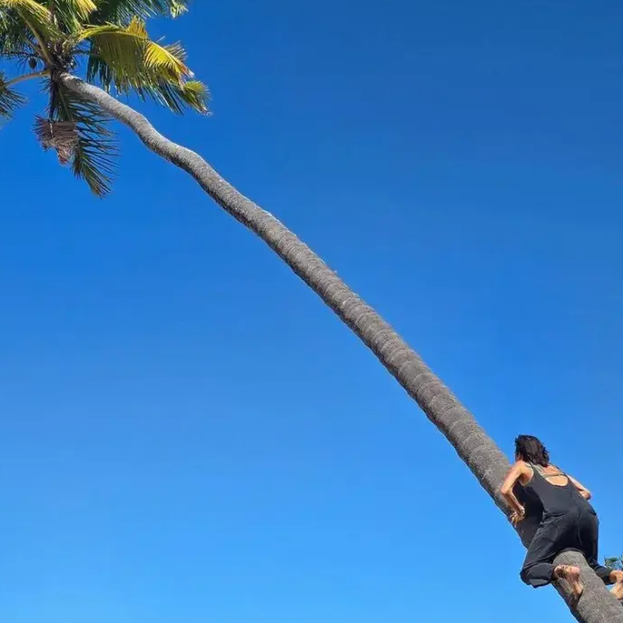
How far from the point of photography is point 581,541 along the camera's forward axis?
16.2 feet

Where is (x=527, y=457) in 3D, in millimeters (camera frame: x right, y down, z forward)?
(1426, 960, 5291)

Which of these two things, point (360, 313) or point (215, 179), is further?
point (215, 179)

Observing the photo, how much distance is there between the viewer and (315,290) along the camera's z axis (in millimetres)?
8126

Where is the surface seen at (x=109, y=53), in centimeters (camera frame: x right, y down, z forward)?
(-330, -423, 1301)

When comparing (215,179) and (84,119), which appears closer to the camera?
(215,179)

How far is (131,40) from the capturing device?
12.5 meters

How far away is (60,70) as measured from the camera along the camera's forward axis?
13582 mm

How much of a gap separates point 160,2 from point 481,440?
11612 mm

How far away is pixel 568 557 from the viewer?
189 inches

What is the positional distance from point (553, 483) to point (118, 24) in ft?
40.1

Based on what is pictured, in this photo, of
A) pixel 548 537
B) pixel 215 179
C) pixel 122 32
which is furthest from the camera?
pixel 122 32

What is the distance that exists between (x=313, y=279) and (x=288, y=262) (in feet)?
1.77

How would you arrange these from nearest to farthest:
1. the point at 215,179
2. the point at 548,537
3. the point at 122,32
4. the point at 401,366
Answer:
the point at 548,537
the point at 401,366
the point at 215,179
the point at 122,32

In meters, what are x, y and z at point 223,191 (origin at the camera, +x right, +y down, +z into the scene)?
(-1.08, -1.49, 9.91)

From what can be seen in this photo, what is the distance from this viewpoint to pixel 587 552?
4.99 metres

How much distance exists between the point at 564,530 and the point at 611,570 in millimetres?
788

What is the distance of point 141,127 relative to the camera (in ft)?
38.6

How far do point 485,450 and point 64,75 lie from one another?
1069 centimetres

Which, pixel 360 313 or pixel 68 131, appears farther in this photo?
pixel 68 131

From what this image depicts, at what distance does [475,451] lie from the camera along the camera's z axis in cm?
570

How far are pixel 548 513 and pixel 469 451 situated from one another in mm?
947

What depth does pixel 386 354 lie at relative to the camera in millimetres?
6912
